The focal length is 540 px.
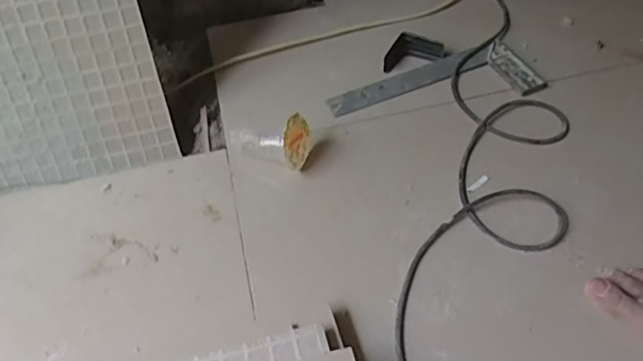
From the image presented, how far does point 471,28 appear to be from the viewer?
90.9cm

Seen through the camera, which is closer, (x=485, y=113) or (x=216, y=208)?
(x=216, y=208)

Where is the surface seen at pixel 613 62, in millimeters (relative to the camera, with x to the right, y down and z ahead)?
(441, -179, 811)

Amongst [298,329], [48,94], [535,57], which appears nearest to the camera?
[298,329]

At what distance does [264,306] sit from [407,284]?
6.45 inches

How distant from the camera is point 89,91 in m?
0.743

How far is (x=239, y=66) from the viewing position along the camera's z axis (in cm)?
85.2

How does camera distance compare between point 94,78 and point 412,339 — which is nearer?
point 412,339

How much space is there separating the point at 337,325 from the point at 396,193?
204 millimetres

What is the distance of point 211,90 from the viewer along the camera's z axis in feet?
2.773

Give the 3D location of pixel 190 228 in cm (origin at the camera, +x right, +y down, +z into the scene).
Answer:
(-16.5, 6.0, 67.7)

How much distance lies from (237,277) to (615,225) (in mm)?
464

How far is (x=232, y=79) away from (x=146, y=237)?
29.4cm

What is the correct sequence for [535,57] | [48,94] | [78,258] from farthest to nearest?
[535,57] > [48,94] > [78,258]

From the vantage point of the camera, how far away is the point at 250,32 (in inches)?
40.39

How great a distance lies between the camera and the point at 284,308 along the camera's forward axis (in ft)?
2.000

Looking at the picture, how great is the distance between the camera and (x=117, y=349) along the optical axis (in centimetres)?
58.5

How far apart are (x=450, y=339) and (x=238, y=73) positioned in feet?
1.665

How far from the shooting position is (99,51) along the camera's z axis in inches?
28.47

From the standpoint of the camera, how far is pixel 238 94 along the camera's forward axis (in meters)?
0.821

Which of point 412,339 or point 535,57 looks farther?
point 535,57

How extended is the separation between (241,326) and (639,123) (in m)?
0.687

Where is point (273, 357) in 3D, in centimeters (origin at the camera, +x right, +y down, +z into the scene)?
(-4.7, 17.4, 52.9)
